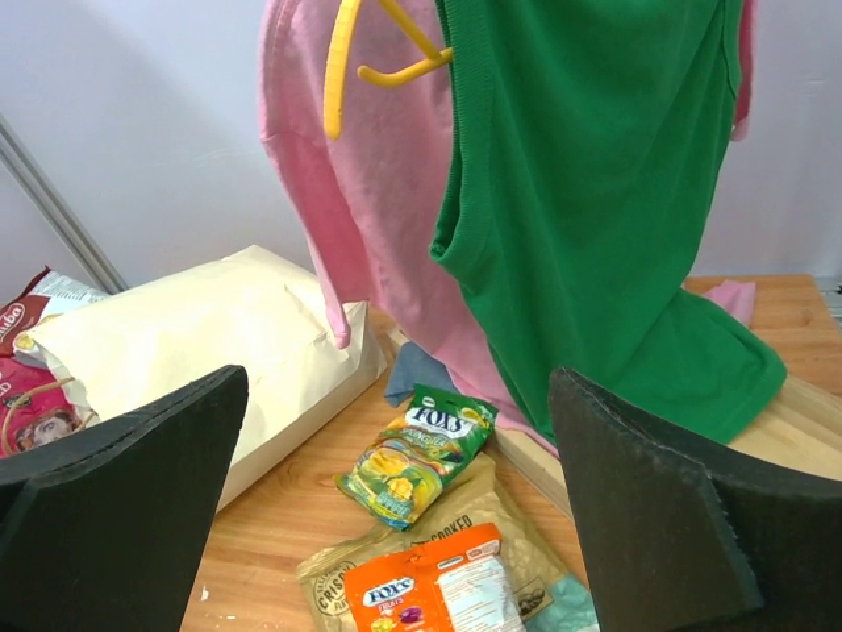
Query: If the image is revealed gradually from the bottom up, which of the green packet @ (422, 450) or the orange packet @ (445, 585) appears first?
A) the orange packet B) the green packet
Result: A
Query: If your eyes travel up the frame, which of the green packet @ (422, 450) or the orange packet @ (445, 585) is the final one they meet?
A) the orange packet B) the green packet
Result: B
